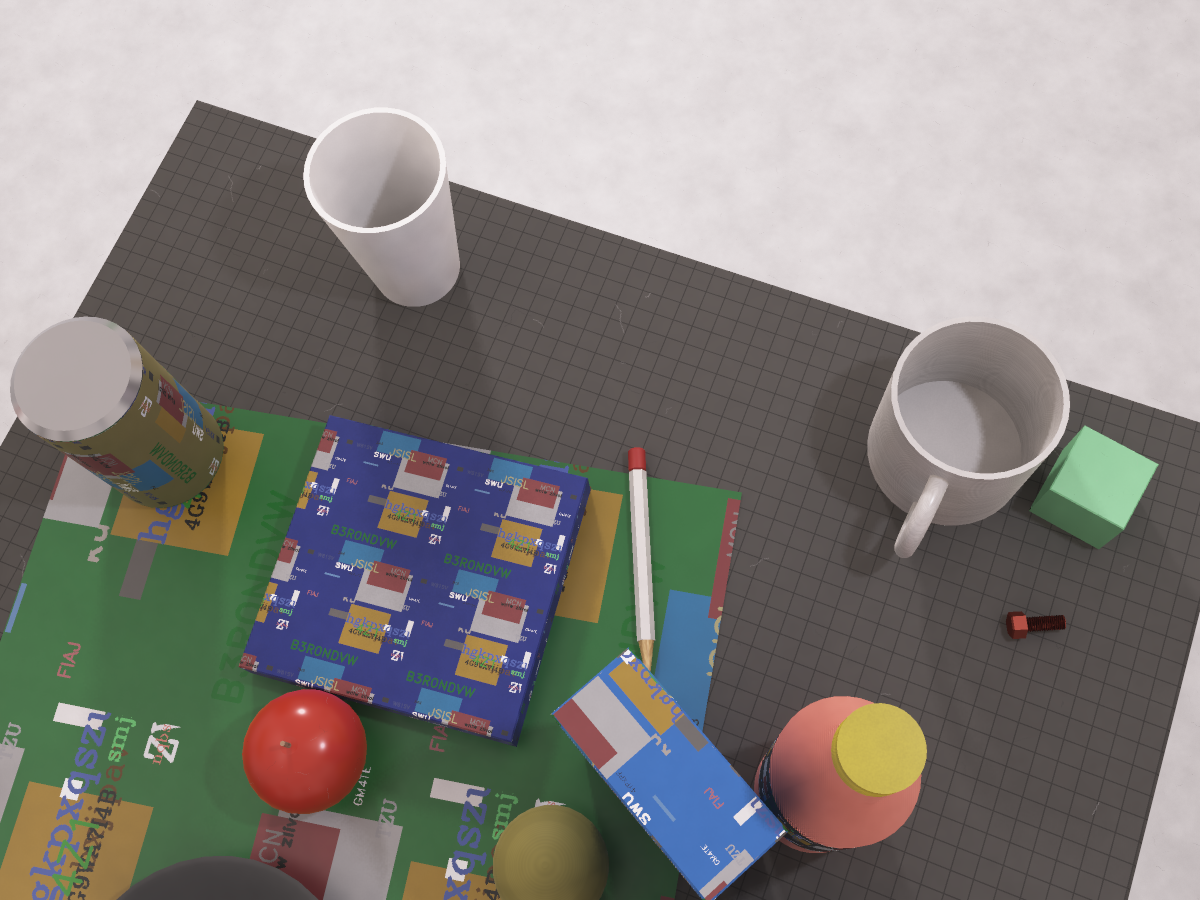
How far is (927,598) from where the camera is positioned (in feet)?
2.184

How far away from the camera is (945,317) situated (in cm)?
169.4

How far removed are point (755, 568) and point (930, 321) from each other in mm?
1107

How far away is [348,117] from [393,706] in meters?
0.310

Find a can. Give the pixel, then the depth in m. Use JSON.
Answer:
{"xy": [116, 412], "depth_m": 0.597}

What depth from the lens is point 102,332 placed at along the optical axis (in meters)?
0.610

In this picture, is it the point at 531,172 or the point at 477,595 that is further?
the point at 531,172

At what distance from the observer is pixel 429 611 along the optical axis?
0.655 m

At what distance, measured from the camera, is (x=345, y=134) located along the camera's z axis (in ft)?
2.177

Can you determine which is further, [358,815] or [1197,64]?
[1197,64]

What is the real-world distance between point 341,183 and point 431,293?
83 mm

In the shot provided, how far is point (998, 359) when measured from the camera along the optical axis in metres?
0.657

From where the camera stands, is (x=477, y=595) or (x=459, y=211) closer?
(x=477, y=595)

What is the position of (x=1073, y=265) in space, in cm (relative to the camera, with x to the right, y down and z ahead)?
(65.2, -25.4, 170.7)

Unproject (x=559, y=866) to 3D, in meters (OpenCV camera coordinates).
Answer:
(-0.019, 0.194, 0.578)

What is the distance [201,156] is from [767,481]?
0.412 m

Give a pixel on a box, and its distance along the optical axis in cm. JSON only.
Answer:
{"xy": [669, 775], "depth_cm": 46.7}

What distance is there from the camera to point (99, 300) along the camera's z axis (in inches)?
29.74

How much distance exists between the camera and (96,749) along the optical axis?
66.6cm
